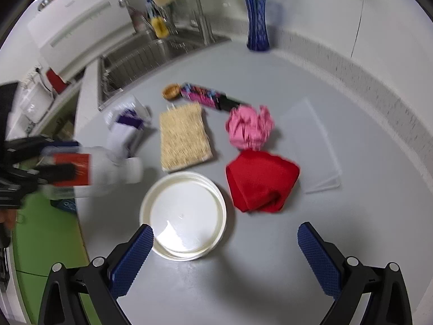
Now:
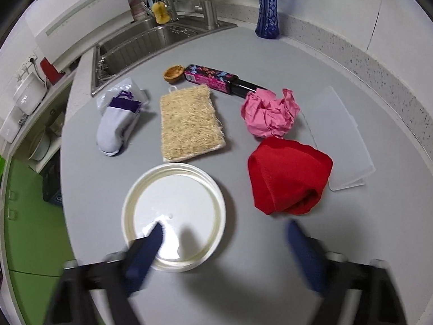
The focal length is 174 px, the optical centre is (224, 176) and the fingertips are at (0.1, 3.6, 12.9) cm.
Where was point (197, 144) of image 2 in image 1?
[189, 155]
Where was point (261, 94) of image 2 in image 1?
[243, 110]
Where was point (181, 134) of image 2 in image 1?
[176, 147]
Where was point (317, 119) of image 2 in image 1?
[293, 130]
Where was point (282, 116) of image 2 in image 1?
[258, 130]
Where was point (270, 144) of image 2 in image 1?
[244, 155]
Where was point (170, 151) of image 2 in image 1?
[168, 162]
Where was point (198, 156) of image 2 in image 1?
[190, 165]
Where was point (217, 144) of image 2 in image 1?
[205, 156]
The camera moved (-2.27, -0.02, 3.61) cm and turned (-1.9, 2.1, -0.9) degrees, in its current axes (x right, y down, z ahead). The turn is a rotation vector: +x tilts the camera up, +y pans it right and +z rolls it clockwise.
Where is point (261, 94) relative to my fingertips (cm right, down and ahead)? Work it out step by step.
In image 1: (243, 110)
Lens distortion: too large to triangulate
Estimated depth ≈ 17.2 cm
Right of the camera ≈ 4.1 cm
Down from the camera ≈ -9.0 cm
From the fingertips = (right, down, depth) − fingertips = (4.1, -9.0, 17.2) − (0.1, 3.6, 12.9) = (4.0, -12.6, 4.3) cm
Between the fingers? no
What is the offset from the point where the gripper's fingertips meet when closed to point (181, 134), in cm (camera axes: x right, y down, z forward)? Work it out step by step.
In image 1: (176, 147)
Lens distortion: small
Corrected for the turn = (176, 147) rotated by (1.9, -2.1, 0.9) degrees = (169, 140)
Disparity in x = 169 − 181 = -12 px
Pixels from centre = 169 − 224 = -55 px
Depth = (focal length × move right − pixels from centre × move ahead) ÷ disparity = (174 × (-2.27) − (-55) × 3.61) ÷ (-12) = (-394.98 − (-198.55)) ÷ (-12) = -196.43 ÷ (-12) = 16.4 cm
Right of the camera ≈ -4.3 cm
Down from the camera ≈ -4.2 cm
From the fingertips = (right, down, depth) − fingertips = (-4.3, -4.2, 16.4) − (0.1, 3.6, 12.9) = (-4.4, -7.8, 3.5) cm
Between the fingers? no
